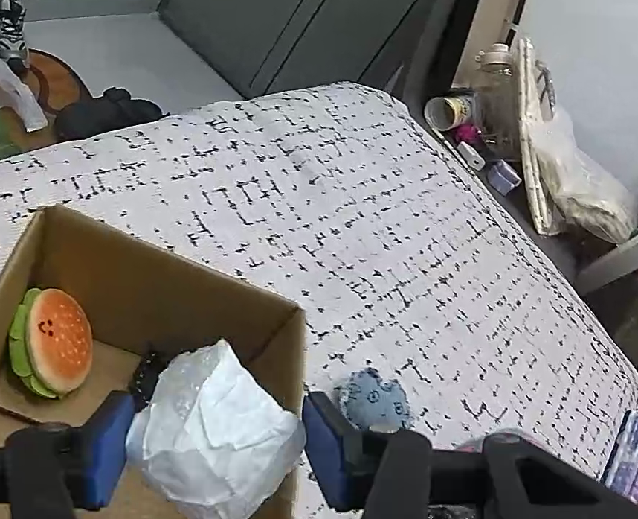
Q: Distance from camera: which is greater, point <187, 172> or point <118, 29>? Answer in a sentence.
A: That's point <118, 29>.
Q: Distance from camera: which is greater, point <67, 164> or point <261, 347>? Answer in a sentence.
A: That's point <67, 164>.
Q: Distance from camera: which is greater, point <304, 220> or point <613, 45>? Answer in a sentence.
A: That's point <613, 45>.
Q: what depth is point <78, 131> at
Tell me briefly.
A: Maybe 40.4 inches.
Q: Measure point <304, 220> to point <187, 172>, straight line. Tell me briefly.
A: Looks like 4.7 inches.
